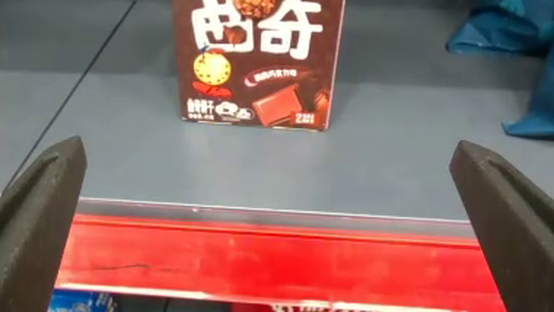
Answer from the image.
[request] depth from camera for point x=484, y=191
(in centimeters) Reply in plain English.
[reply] Measured from the camera, point x=484, y=191 is 11 cm away.
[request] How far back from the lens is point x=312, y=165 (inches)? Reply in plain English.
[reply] The distance from the camera to point x=312, y=165 is 11 in.
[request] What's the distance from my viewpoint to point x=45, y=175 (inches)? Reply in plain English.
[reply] From the viewpoint of this photo, point x=45, y=175 is 4 in away.
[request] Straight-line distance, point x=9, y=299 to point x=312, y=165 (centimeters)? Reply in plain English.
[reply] Straight-line distance, point x=9, y=299 to point x=312, y=165: 21 cm.
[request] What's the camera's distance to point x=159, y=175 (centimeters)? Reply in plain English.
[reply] From the lens, point x=159, y=175 is about 26 cm away.
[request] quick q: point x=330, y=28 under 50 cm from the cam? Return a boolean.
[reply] true
